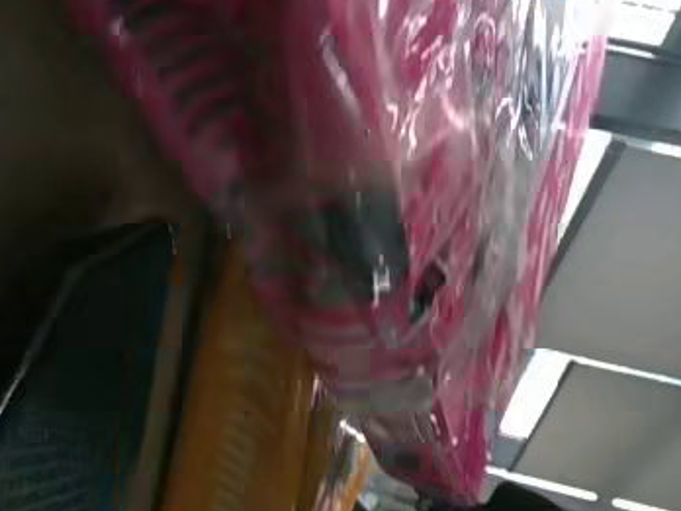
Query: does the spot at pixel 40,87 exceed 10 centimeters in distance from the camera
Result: No
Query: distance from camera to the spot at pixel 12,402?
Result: 6.5 centimeters
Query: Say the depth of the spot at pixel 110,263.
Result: 7.9 centimeters
